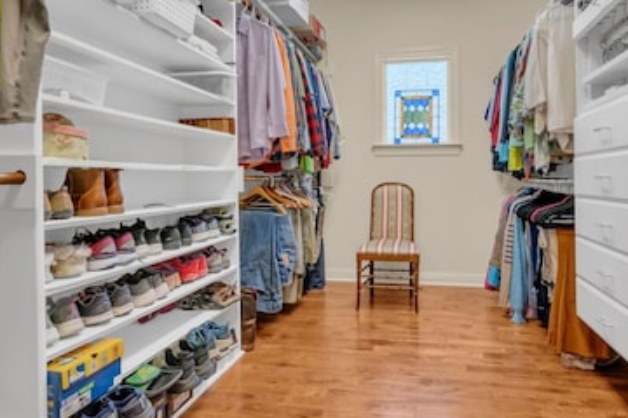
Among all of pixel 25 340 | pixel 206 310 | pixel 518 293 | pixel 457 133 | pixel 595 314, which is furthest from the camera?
pixel 457 133

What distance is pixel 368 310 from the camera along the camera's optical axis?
294 centimetres

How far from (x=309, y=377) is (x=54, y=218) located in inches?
48.8

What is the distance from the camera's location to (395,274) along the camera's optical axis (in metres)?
3.60

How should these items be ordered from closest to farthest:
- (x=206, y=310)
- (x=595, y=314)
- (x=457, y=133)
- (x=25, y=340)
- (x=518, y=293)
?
(x=25, y=340) < (x=595, y=314) < (x=206, y=310) < (x=518, y=293) < (x=457, y=133)

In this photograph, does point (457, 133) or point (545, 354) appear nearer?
point (545, 354)

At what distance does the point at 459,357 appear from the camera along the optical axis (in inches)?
83.1

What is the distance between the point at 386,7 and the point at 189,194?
250 centimetres

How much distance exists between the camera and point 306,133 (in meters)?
2.68

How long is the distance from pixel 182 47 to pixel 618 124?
1.70 meters

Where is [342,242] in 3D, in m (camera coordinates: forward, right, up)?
(3.84, 0.29, -0.28)

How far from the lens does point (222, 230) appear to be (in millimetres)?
2153

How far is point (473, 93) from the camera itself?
3.45 m

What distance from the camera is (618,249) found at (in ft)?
4.64

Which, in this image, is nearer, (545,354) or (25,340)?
(25,340)

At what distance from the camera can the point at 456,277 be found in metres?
3.57

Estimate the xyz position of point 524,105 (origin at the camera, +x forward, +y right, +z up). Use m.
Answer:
(2.29, 1.23, 0.61)

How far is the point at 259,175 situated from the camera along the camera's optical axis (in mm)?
2980

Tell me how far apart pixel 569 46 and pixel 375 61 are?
1825mm

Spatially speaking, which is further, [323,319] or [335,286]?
[335,286]

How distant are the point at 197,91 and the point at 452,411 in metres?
1.66

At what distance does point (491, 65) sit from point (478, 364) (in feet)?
8.20

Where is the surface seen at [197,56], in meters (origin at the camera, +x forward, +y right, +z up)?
(1.87, -0.49, 0.68)
